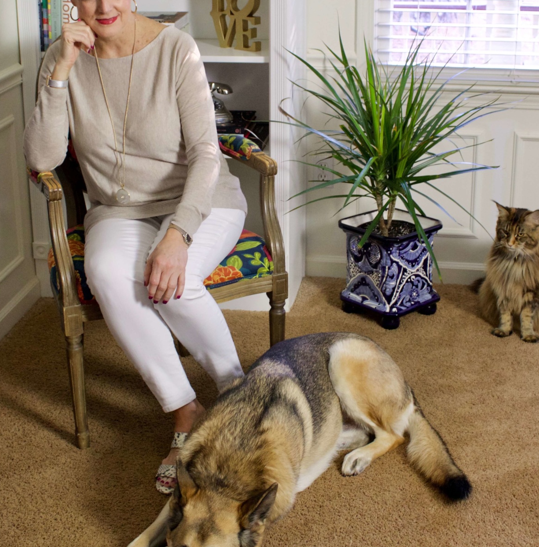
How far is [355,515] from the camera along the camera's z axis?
194cm

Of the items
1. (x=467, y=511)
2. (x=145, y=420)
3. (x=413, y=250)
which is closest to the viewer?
(x=467, y=511)

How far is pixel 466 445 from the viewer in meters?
2.21

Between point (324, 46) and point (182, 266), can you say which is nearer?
point (182, 266)

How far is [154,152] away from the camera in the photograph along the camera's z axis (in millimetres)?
2211

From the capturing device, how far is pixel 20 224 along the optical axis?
9.87ft

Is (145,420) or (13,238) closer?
(145,420)

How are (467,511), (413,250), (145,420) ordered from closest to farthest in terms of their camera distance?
(467,511) < (145,420) < (413,250)

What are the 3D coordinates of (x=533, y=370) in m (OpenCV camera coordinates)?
(0.89, 0.33, 2.62)

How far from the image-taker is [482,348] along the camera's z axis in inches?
109

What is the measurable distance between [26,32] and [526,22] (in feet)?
6.20

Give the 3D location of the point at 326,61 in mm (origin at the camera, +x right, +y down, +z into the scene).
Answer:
(228, -846, 3108)

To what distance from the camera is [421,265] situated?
115 inches

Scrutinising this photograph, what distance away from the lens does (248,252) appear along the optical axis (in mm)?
2290

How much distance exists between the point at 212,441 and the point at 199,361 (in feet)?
1.51

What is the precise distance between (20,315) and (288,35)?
1464mm

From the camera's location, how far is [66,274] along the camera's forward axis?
2.07 meters

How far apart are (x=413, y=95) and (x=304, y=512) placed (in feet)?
6.06

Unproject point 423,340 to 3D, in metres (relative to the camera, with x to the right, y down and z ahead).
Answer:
(0.56, 0.24, 2.82)

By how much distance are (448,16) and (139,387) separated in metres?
1.85

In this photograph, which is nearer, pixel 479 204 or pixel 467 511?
pixel 467 511

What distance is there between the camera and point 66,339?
2.09 m

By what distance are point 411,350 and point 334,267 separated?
30.1 inches
